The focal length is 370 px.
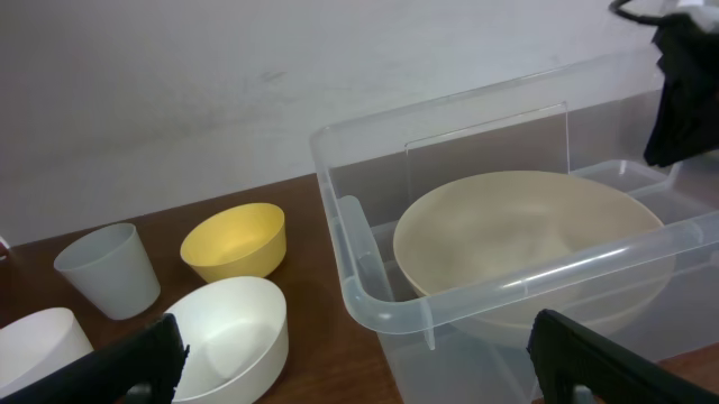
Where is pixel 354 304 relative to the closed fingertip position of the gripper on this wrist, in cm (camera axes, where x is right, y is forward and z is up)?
(-0.2, 6.6, -1.1)

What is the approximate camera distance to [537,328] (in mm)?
93

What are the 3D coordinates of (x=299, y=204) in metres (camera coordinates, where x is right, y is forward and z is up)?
(-0.092, 0.546, -0.003)

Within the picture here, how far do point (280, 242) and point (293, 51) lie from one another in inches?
12.12

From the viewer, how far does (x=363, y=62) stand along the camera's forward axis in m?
0.563

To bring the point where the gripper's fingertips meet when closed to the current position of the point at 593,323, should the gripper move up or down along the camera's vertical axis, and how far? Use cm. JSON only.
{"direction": "down", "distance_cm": 3.4}

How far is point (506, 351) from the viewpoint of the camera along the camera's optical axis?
0.198 metres

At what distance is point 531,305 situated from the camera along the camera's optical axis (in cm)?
17.8

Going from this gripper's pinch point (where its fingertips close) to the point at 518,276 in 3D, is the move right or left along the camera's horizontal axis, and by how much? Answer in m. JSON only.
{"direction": "right", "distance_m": 0.071}

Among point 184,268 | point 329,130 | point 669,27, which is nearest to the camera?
point 669,27

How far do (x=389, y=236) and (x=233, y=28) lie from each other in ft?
1.235

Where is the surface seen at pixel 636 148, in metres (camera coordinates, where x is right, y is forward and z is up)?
(0.325, 0.426, 0.064)

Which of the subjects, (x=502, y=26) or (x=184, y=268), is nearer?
(x=184, y=268)

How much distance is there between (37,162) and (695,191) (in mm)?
892

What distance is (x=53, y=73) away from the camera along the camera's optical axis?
0.529m

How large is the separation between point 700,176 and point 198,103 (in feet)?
2.097

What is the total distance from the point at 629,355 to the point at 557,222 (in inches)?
11.78

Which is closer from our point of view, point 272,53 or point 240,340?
point 240,340

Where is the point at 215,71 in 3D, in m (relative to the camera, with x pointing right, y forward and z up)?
(-0.220, 0.547, 0.199)

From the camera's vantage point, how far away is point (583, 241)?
1.012 feet

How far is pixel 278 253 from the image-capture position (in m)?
0.403

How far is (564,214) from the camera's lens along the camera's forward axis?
0.333 m

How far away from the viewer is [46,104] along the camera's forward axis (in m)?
0.547

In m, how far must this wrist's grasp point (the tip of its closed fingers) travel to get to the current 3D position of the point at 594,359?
0.053

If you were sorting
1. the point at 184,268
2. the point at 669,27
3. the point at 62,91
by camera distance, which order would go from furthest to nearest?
the point at 62,91 > the point at 184,268 > the point at 669,27

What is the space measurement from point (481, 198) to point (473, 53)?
314mm

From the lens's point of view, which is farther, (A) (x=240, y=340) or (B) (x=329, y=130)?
(B) (x=329, y=130)
